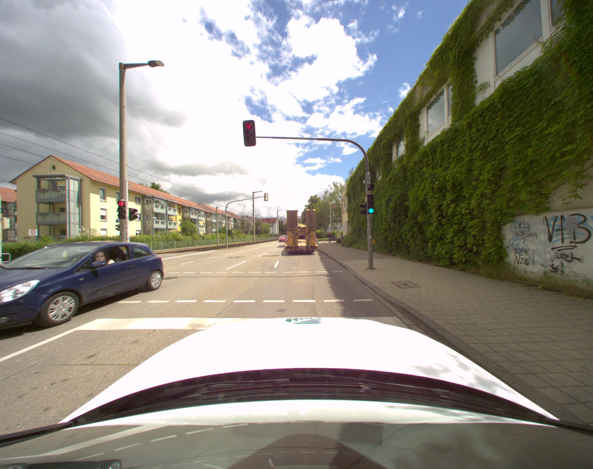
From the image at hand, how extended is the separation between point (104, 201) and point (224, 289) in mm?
33611

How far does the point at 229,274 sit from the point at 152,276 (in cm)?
302

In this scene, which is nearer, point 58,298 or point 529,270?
point 58,298

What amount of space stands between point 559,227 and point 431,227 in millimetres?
3960

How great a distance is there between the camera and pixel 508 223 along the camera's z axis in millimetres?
6137

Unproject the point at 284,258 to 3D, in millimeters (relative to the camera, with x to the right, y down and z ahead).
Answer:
(-1120, 1708, 15314)

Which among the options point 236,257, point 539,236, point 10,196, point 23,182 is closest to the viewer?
point 539,236

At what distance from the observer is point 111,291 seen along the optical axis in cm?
501

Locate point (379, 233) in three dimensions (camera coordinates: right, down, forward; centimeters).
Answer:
(578, 4, 1635)

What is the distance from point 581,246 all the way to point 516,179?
6.64 ft

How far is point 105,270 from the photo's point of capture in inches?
193

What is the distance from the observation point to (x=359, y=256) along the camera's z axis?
13.8 metres

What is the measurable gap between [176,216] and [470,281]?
4736 cm

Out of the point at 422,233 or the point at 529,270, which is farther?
the point at 422,233

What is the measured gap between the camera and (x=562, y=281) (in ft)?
15.6

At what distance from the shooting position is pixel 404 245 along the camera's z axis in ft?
38.4

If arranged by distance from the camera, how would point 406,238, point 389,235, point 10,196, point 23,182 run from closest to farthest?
point 406,238, point 389,235, point 23,182, point 10,196

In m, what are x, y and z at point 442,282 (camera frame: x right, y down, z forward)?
(3.94, 1.34, 6.17)

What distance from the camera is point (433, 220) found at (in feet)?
28.7

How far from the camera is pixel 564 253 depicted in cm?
478

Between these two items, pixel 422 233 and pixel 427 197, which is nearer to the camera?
pixel 427 197

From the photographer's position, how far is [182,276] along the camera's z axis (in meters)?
8.73

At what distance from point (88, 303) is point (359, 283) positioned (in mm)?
6618
